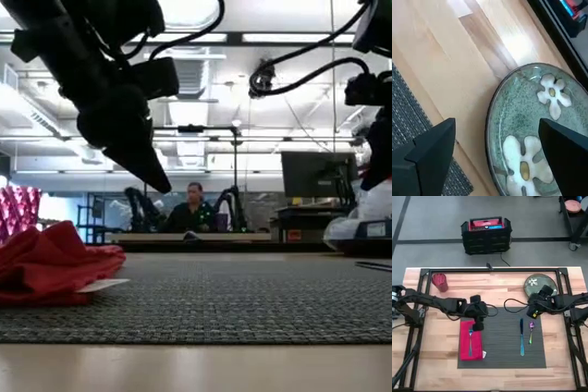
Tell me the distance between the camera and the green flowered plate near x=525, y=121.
~23.8 centimeters.
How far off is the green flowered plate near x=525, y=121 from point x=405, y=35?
~18.2 centimeters.
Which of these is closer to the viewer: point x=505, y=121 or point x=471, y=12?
Point x=505, y=121.
